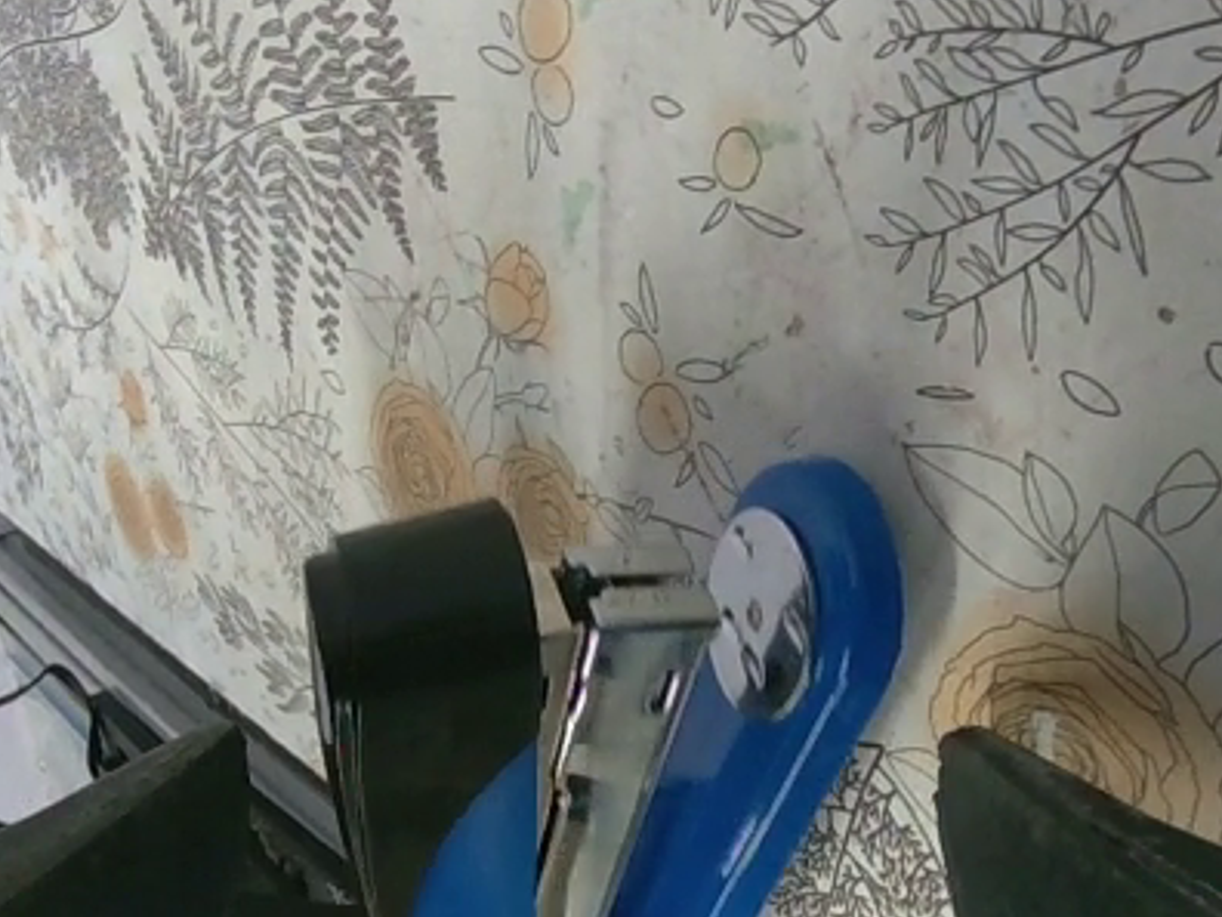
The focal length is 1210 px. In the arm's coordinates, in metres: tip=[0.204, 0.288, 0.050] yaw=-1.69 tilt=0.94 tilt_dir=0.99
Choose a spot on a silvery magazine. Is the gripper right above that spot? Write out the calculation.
Silvery magazine: at (634, 736)
Going straight down, the gripper lands at: (739, 690)
Offset right in the image ≈ -0.009 m
Offset up in the image ≈ -0.007 m
Image right, in the arm's axes = (cos(yaw), sin(yaw)) = (cos(-1.69), sin(-1.69)) = (-0.119, -0.993)
Image up, in the arm's axes = (-sin(yaw), cos(yaw)) = (0.993, -0.119)
Move = offset right · image right + offset up · image up = -0.009 · (-0.119, -0.993) + (-0.007) · (0.993, -0.119) = (-0.006, 0.010) m
Target = tip + move = (0.204, 0.288) + (-0.006, 0.010) = (0.198, 0.298) m
Length of the move = √((-0.006)² + 0.010²) = 0.012 m
Lined up (within 0.02 m)? 0.012 < 0.02, so yes
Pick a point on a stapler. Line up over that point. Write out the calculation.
Stapler: at (788, 659)
Going straight down, the gripper lands at: (739, 690)
Offset right in the image ≈ 0.008 m
Offset up in the image ≈ 0.009 m
Image right, in the arm's axes = (cos(yaw), sin(yaw)) = (cos(-1.69), sin(-1.69)) = (-0.119, -0.993)
Image up, in the arm's axes = (-sin(yaw), cos(yaw)) = (0.993, -0.119)
Move = offset right · image right + offset up · image up = 0.008 · (-0.119, -0.993) + 0.009 · (0.993, -0.119) = (0.008, -0.009) m
Target = tip + move = (0.204, 0.288) + (0.008, -0.009) = (0.212, 0.279) m
Length of the move = √(0.008² + (-0.009)²) = 0.012 m
Lined up before the move (within 0.02 m)? 0.012 < 0.02, so yes
